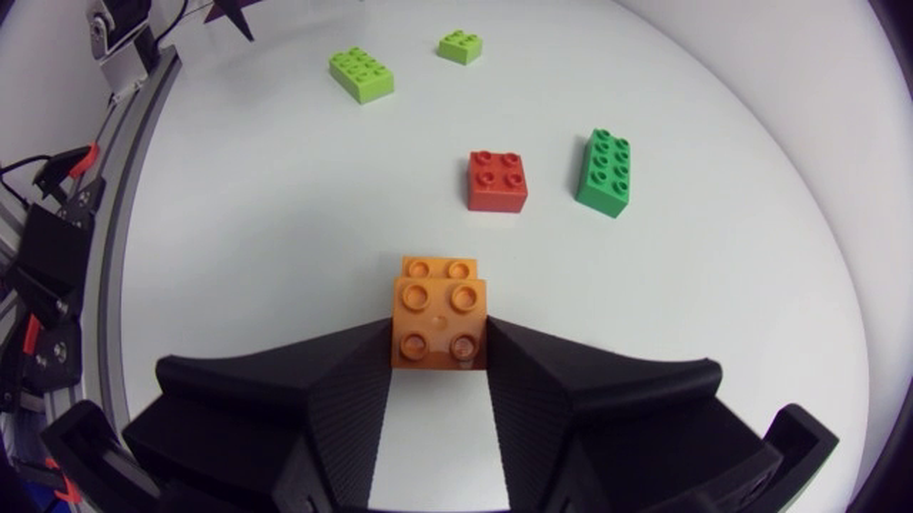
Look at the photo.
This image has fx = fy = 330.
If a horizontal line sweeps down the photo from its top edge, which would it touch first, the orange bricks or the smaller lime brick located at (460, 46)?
the smaller lime brick
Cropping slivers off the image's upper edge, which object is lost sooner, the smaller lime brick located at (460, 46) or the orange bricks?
the smaller lime brick
